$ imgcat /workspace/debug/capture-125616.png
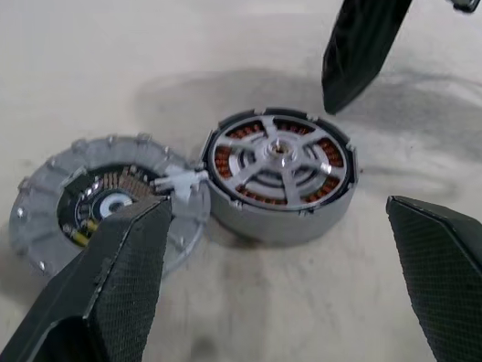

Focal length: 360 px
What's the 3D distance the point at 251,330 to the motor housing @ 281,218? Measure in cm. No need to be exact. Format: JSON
{"estimate_cm": 5}
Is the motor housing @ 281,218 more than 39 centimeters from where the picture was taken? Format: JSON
{"estimate": false}
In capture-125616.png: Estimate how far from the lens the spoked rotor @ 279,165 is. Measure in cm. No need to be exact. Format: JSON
{"estimate_cm": 19}
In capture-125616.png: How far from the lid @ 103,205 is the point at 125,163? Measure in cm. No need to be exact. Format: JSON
{"estimate_cm": 3}
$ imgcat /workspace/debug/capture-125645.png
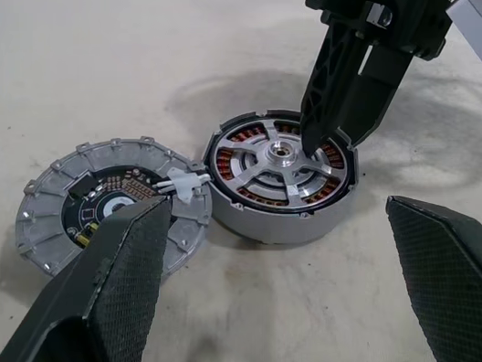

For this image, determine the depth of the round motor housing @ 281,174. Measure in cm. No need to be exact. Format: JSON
{"estimate_cm": 20}
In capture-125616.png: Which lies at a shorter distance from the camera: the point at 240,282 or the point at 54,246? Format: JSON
{"estimate": "point at 54,246"}
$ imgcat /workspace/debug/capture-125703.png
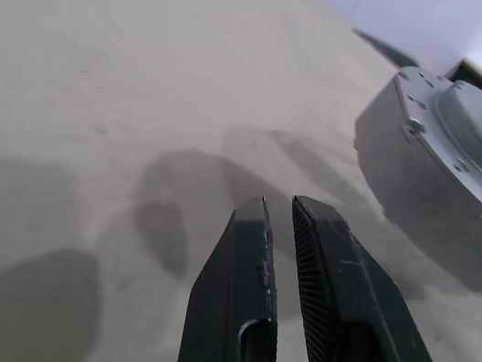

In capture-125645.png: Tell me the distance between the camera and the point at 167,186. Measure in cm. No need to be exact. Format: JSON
{"estimate_cm": 18}
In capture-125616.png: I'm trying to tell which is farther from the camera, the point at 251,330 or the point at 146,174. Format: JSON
{"estimate": "point at 146,174"}
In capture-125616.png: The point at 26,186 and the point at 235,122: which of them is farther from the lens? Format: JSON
{"estimate": "point at 235,122"}
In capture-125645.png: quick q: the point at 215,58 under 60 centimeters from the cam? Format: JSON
{"estimate": true}
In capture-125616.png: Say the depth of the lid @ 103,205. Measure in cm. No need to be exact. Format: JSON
{"estimate_cm": 16}
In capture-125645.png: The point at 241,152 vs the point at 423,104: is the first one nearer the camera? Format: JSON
{"estimate": true}
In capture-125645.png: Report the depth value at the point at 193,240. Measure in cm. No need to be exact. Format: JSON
{"estimate_cm": 16}
